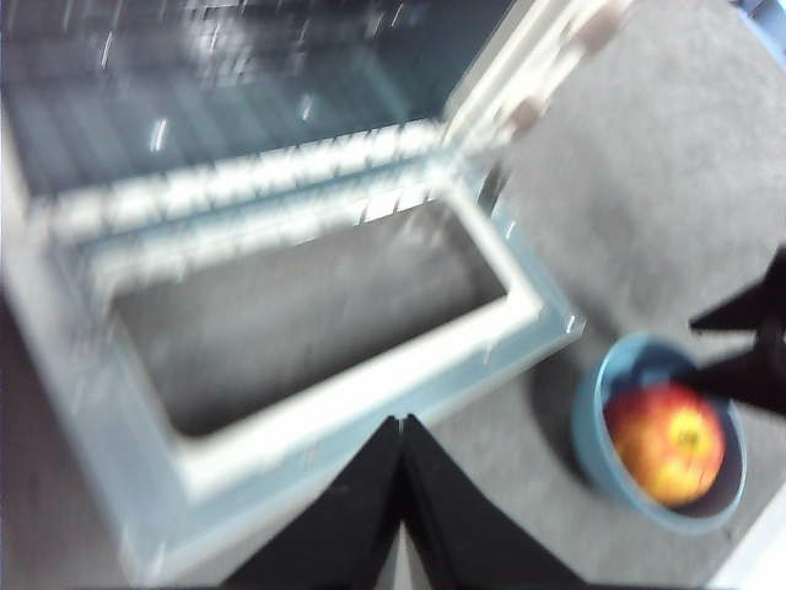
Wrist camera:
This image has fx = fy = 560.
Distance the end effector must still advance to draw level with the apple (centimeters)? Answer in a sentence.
The axial distance from the jaws to the apple is 19.6cm.

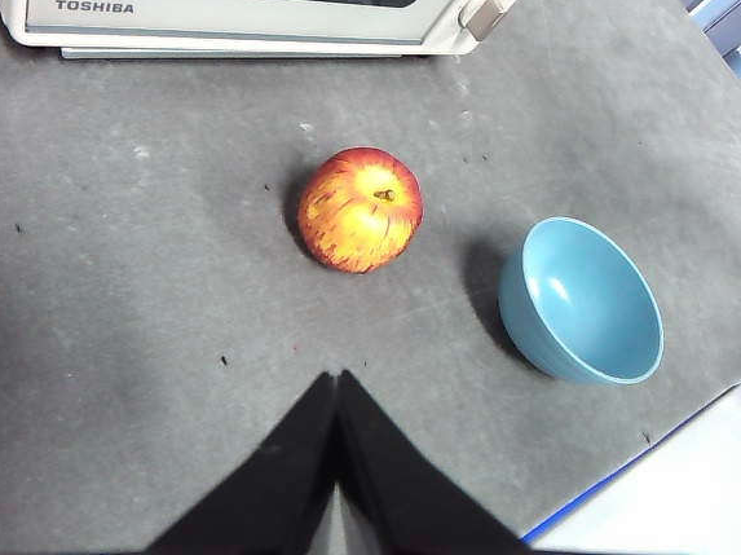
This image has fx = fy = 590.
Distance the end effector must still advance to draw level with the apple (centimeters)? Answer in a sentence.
The axial distance from the jaws to the apple is 22.0cm.

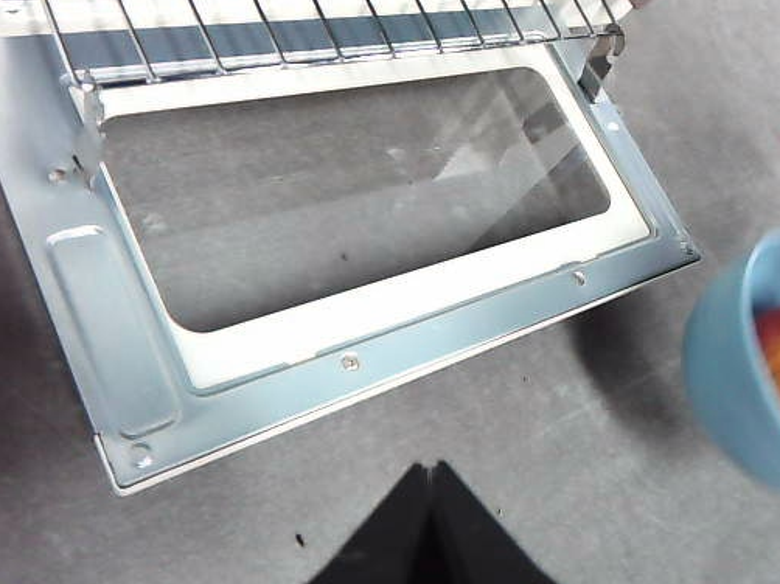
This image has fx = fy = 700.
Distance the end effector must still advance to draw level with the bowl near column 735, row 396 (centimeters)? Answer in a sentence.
The axial distance from the jaws to the bowl is 16.3cm.

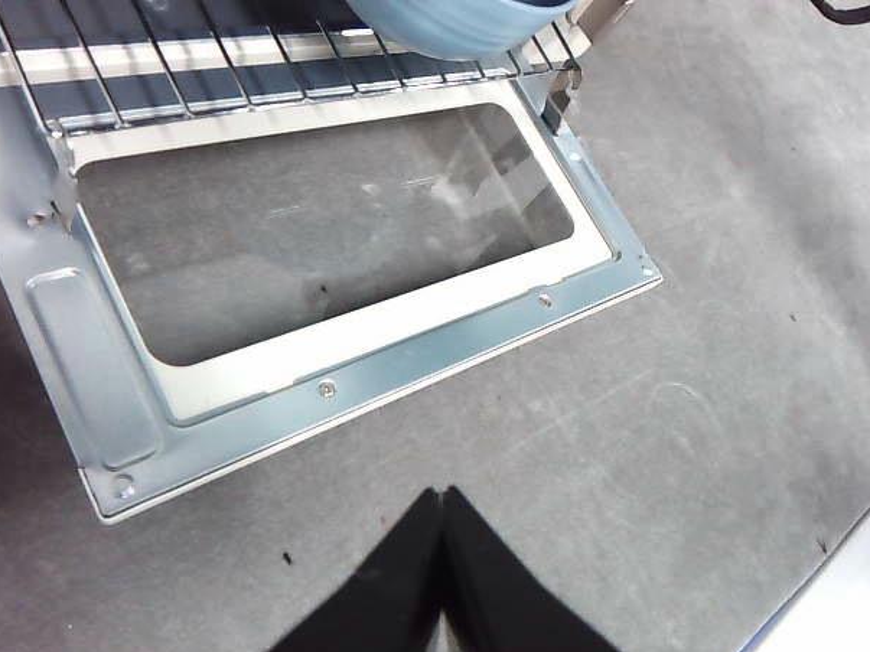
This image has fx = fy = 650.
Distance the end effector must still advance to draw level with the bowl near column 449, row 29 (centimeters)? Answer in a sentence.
The axial distance from the jaws to the bowl is 20.5cm.

